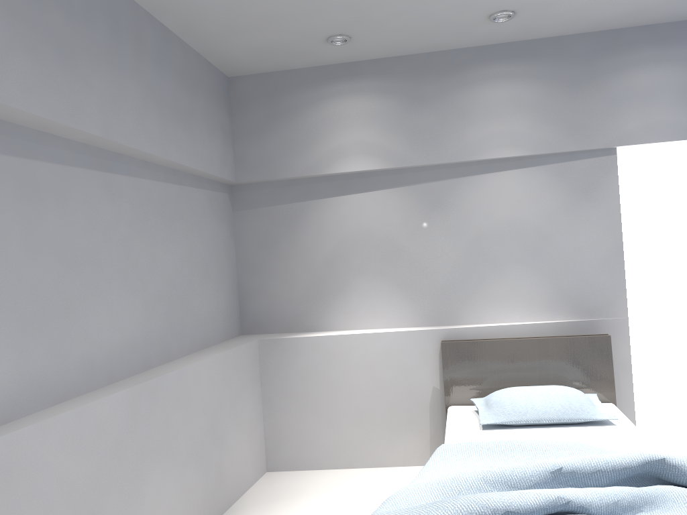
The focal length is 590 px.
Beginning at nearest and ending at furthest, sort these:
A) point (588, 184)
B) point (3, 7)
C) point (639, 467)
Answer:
point (3, 7)
point (639, 467)
point (588, 184)

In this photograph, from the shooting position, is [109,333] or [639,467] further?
[109,333]

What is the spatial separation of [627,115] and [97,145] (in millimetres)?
3149

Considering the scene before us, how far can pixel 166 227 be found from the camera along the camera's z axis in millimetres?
3359

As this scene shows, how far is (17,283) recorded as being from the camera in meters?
2.21

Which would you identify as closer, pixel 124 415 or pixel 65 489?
pixel 65 489

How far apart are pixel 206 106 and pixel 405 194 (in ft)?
4.71

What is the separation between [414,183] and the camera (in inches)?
161

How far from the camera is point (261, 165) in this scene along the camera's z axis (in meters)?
4.19

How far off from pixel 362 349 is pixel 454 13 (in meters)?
2.15

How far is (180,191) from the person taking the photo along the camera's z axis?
11.7 ft

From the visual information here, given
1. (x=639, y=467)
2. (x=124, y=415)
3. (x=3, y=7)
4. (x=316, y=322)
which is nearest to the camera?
(x=3, y=7)

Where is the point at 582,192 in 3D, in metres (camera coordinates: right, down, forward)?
(1.55, -0.43, 3.87)

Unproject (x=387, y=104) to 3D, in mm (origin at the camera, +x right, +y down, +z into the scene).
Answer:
(299, -1037, 4042)

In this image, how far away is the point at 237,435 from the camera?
3628mm

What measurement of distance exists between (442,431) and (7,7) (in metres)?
3.30

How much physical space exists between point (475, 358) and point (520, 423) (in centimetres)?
66

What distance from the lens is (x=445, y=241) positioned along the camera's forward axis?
13.3ft

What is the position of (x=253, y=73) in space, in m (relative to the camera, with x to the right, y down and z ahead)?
(-0.63, -1.30, 4.18)

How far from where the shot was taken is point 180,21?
323cm

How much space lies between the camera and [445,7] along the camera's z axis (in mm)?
3287

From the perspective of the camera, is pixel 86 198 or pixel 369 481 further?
pixel 369 481

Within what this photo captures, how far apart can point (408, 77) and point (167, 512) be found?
299 centimetres
